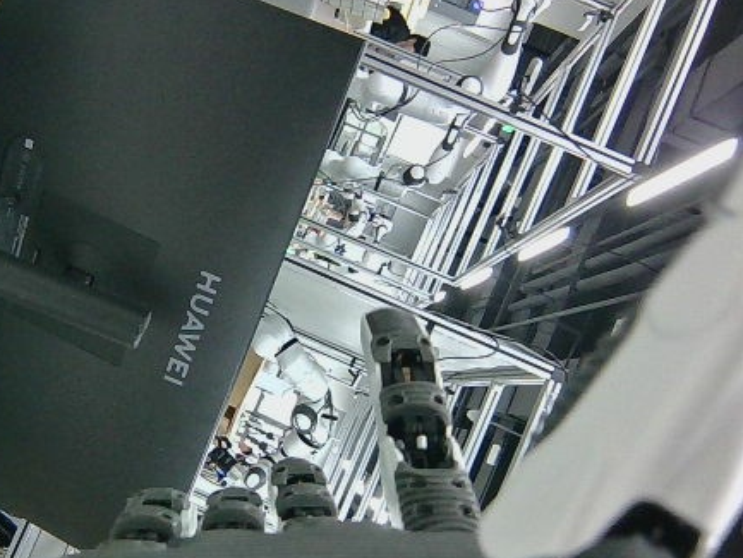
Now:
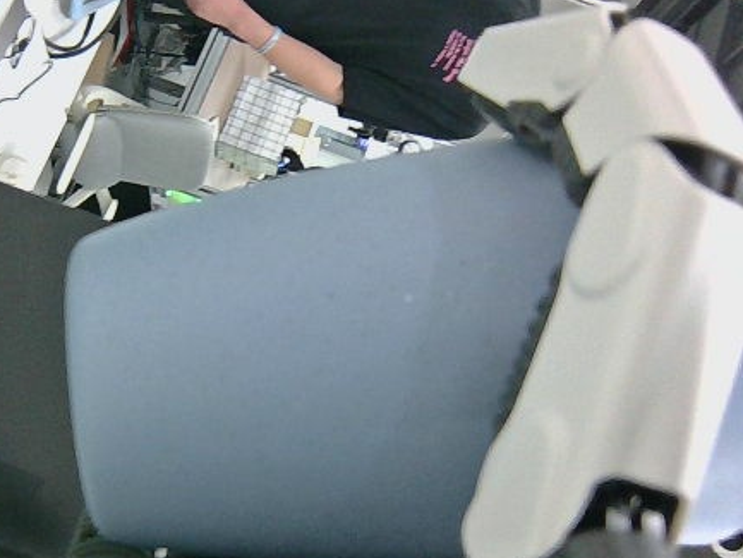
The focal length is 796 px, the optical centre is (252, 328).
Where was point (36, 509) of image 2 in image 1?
[154, 270]
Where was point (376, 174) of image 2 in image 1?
moved
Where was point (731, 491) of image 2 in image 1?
out of view
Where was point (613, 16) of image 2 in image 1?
out of view
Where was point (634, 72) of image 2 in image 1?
out of view
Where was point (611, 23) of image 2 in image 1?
out of view
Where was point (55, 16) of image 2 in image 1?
out of view
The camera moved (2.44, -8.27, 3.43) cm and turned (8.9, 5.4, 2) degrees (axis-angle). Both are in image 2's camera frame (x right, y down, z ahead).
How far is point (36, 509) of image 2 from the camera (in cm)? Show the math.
In image 1: (154, 270)
Lens distortion: small
Without the rotation = (154, 270) rotated by (-8.9, -5.4, -2) degrees = (77, 399)
Parallax in y = 399 - 509 = -110 px
Pixels from centre = 399 - 328 = 71 px
Depth = (focal length · move down - pixels from centre · move ahead) / parallax = (796 · (-8.27) - 71 · 3.43) / (-110) = (-6582.92 - 243.53) / (-110) = -6826.45 / (-110) = 62.1 cm
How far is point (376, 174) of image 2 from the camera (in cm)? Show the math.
In image 1: it moved, so can't triangulate
Estimated depth ≈ 11.5 cm
